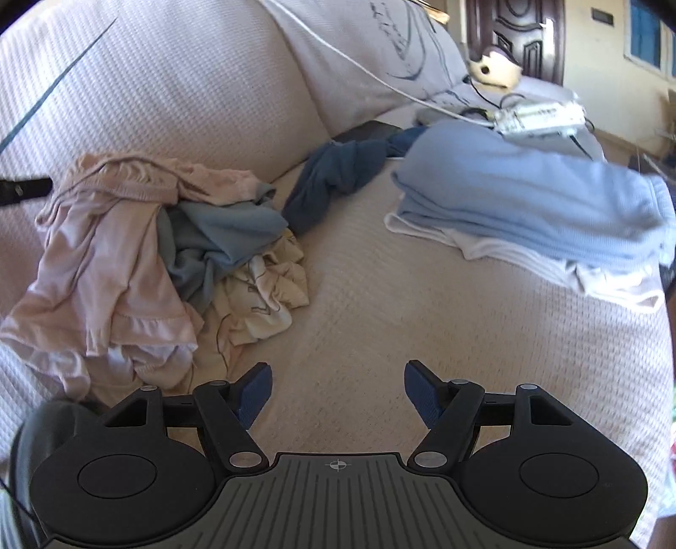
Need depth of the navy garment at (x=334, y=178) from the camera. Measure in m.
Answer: 0.386 metres
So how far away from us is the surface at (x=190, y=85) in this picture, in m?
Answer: 0.322 metres
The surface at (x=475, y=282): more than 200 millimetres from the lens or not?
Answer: Yes
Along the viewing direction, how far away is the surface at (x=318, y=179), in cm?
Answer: 37.5 centimetres
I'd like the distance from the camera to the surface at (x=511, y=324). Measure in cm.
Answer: 25.0 centimetres
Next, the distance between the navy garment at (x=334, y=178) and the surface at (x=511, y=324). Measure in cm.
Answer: 27.3 centimetres
